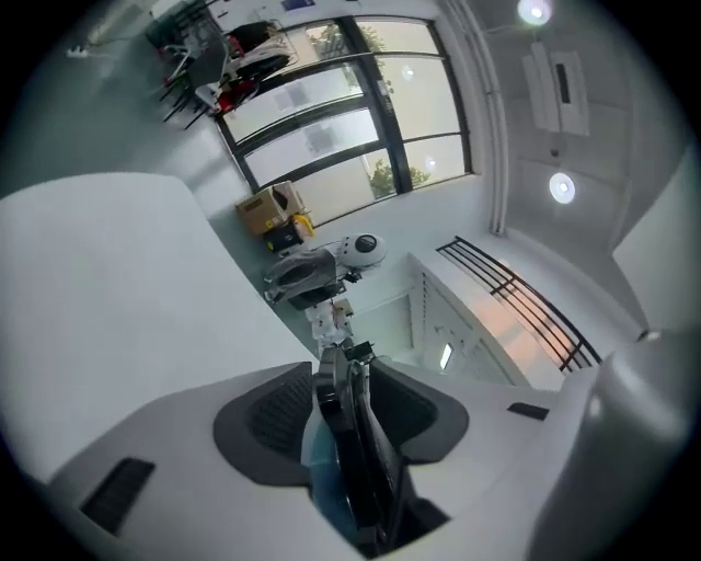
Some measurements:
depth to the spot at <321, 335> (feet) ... 9.4
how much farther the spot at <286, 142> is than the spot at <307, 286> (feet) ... 1.2
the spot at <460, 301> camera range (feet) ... 7.3
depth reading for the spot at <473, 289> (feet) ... 7.3
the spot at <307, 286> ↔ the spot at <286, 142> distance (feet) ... 7.8
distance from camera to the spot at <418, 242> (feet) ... 11.1
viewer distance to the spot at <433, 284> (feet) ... 11.2
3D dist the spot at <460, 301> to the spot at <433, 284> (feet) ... 4.0
